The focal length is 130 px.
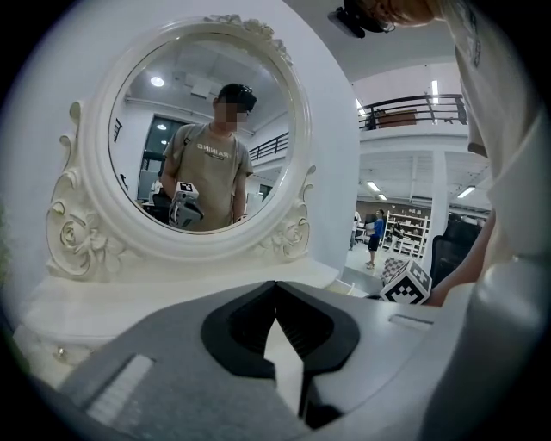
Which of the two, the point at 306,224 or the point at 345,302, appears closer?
the point at 345,302

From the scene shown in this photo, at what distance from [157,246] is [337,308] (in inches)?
10.52

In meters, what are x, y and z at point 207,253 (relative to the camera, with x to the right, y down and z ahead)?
(-0.136, 0.071, 0.235)

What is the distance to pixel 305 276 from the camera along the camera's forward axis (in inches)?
13.31

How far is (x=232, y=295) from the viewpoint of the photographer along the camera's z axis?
0.074m

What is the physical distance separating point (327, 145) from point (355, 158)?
427 mm

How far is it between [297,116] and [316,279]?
497 millimetres

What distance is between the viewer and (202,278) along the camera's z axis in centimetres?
24.4

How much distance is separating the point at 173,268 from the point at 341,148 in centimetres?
79.7

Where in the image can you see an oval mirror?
(202, 129)

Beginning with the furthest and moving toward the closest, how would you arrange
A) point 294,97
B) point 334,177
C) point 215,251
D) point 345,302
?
point 334,177, point 294,97, point 215,251, point 345,302

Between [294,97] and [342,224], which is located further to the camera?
[342,224]

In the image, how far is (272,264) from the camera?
37.0 cm

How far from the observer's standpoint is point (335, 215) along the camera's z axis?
61.6cm

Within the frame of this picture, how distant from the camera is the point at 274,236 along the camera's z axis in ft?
1.170

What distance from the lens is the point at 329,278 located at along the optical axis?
1.077 ft

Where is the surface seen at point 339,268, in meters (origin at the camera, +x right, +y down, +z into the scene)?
(0.440, 0.345, 0.805)

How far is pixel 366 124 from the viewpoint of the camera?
2409mm
